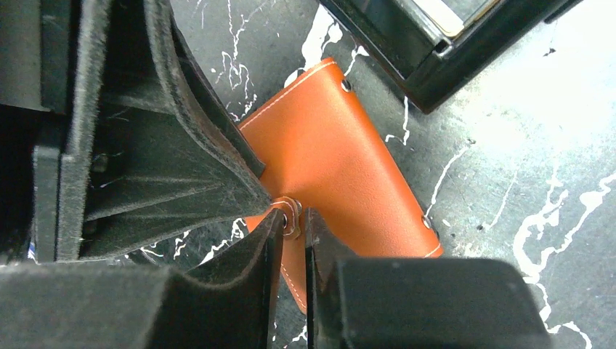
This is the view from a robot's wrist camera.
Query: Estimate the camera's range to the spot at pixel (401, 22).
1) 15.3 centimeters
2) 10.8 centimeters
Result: 2) 10.8 centimeters
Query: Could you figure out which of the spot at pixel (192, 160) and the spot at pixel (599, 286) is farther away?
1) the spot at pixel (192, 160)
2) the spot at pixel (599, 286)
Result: 2) the spot at pixel (599, 286)
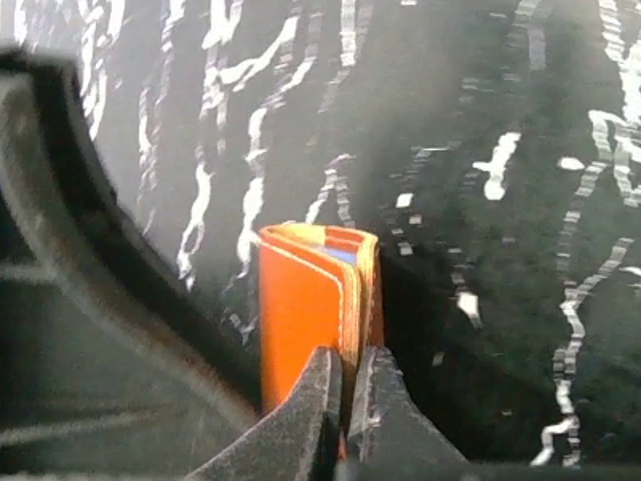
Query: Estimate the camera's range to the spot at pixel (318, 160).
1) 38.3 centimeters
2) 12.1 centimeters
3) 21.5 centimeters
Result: 3) 21.5 centimeters
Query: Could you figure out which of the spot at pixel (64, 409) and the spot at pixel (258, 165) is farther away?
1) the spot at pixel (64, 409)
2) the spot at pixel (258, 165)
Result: 2) the spot at pixel (258, 165)
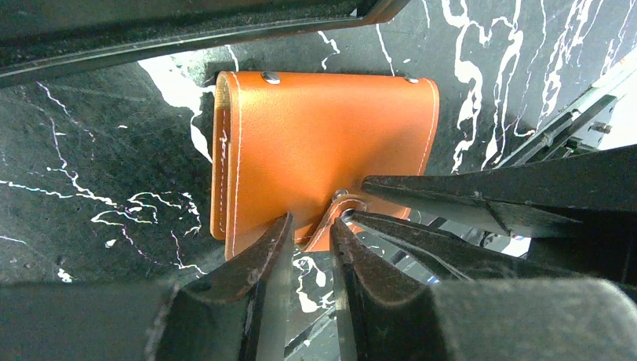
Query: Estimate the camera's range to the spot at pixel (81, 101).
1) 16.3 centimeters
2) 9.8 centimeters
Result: 2) 9.8 centimeters
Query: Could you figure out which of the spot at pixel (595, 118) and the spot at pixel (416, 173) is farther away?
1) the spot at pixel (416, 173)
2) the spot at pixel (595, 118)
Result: 2) the spot at pixel (595, 118)
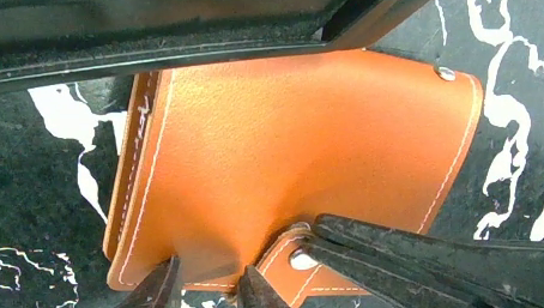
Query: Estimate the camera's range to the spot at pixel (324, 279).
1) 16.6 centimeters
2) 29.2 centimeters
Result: 1) 16.6 centimeters
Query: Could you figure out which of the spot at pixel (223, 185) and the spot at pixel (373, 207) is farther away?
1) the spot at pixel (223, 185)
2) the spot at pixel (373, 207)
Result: 2) the spot at pixel (373, 207)
